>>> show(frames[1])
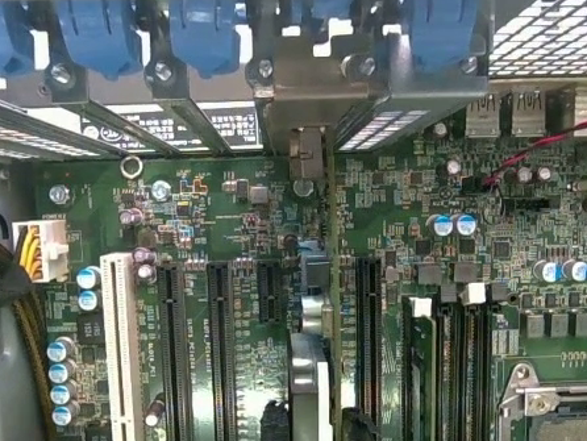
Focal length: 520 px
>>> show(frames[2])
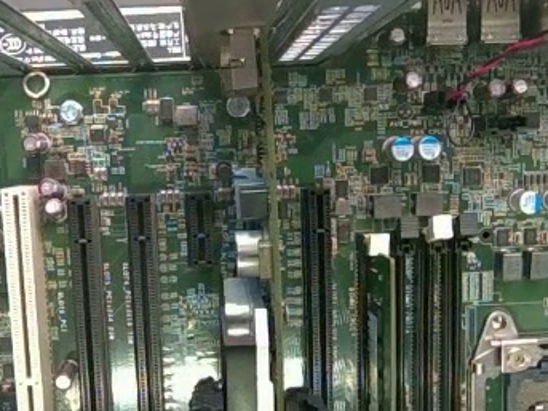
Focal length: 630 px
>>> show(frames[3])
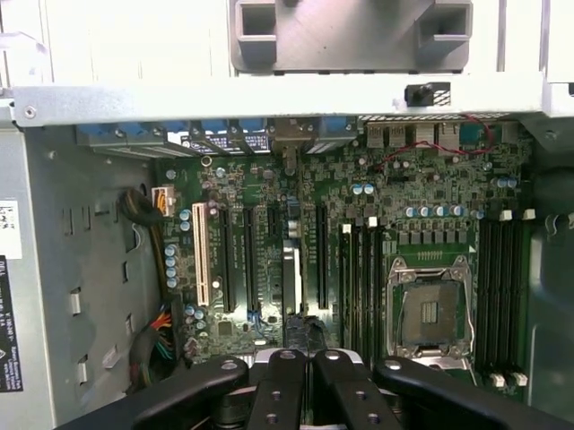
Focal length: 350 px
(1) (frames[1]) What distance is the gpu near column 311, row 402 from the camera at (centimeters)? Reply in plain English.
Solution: The distance from the camera to the gpu near column 311, row 402 is 14.1 centimeters.
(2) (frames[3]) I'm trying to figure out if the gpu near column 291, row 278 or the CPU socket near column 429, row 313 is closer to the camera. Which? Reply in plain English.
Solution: Between the gpu near column 291, row 278 and the CPU socket near column 429, row 313, the one more in the foreground is the gpu.
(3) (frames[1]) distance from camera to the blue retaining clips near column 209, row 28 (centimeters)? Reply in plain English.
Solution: The distance between the camera and the blue retaining clips near column 209, row 28 comes out to 9.2 centimeters.
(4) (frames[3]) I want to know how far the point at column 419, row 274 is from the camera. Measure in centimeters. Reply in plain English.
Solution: Along the camera's viewing axis, the point at column 419, row 274 is 30.9 centimeters out.
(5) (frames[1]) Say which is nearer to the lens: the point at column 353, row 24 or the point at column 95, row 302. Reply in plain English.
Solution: Of the point at column 353, row 24 and the point at column 95, row 302, the one in front from the camera's view is the point at column 353, row 24.
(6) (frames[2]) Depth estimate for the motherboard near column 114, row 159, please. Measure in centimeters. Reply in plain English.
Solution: From where the picture was taken, the motherboard near column 114, row 159 is about 21.8 centimeters away.
